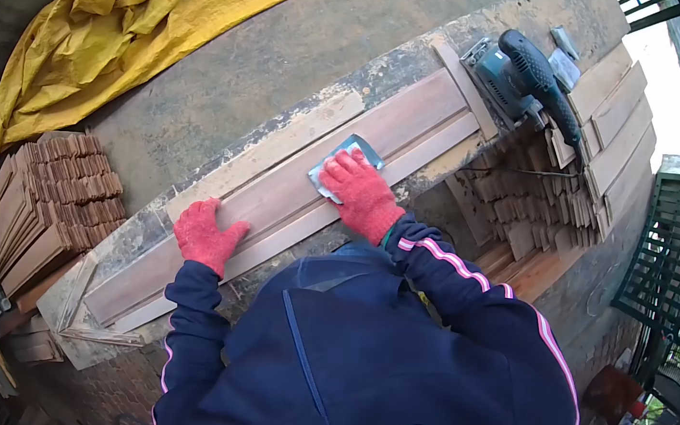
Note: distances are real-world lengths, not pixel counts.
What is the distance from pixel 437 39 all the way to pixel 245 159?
449 millimetres

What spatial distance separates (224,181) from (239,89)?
0.82 m

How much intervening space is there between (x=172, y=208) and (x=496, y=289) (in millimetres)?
573

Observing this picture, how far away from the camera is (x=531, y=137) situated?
699mm

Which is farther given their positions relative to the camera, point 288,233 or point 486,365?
point 288,233

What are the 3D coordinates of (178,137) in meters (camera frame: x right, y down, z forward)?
(-0.726, -0.330, 1.163)

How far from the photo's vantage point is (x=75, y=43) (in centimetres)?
73.4

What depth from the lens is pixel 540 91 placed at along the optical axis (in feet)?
1.29

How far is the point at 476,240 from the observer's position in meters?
1.36

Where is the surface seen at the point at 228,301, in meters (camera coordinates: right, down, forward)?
(-0.222, 0.184, 0.553)

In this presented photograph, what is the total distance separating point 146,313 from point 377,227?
54.4 centimetres

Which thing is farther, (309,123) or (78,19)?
(78,19)

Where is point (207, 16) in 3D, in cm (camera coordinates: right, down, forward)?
(-61.3, -92.2, 106.7)

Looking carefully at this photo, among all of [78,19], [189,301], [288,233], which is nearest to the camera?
[189,301]

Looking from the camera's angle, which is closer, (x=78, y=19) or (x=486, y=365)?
(x=486, y=365)

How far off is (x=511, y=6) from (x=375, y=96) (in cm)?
45.0

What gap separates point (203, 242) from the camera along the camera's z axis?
43.8 centimetres

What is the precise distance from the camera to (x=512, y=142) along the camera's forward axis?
2.579 feet

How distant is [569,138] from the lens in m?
0.42

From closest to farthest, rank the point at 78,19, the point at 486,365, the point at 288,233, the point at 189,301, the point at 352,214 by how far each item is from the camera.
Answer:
the point at 486,365
the point at 189,301
the point at 352,214
the point at 288,233
the point at 78,19

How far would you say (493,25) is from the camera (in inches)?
19.65

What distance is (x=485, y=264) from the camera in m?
1.27

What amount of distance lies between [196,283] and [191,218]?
0.379ft
